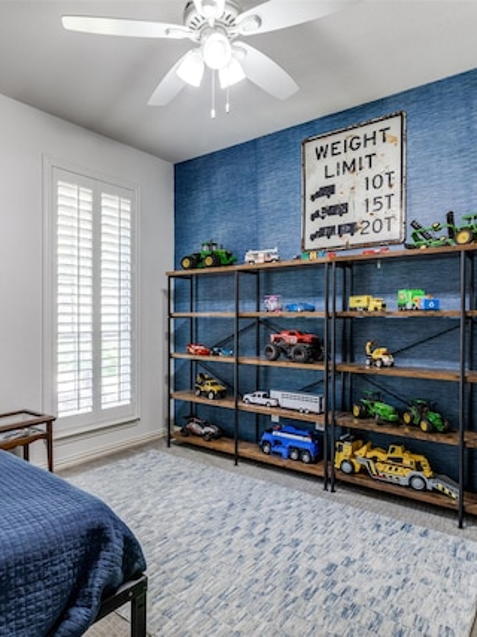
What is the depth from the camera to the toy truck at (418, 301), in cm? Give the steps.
Edges: (396, 299), (439, 299)
True size across the view ≈ 27.9 cm
Size in the image = 439 − 396 = 43 px
Focal length ≈ 420 px
Depth = focal length × true size ÷ size in the image = 420 × 27.9 ÷ 43 = 272.5 cm
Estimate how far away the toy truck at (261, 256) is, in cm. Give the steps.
Edges: (244, 258), (279, 254)
True size across the view ≈ 29.5 cm
Size in the image = √((279 − 244)² + (258 − 254)²) = 35 px
Depth = focal length × true size ÷ size in the image = 420 × 29.5 ÷ 35 = 354.0 cm
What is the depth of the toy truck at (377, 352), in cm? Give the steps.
Edges: (365, 357), (393, 357)
True size across the view ≈ 19.5 cm
Size in the image = 393 − 365 = 28 px
Depth = focal length × true size ÷ size in the image = 420 × 19.5 ÷ 28 = 292.5 cm
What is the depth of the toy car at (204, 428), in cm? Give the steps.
Edges: (183, 424), (222, 434)
True size across the view ≈ 37.8 cm
Size in the image = √((222 − 183)² + (434 − 424)²) = 40 px
Depth = focal length × true size ÷ size in the image = 420 × 37.8 ÷ 40 = 396.9 cm
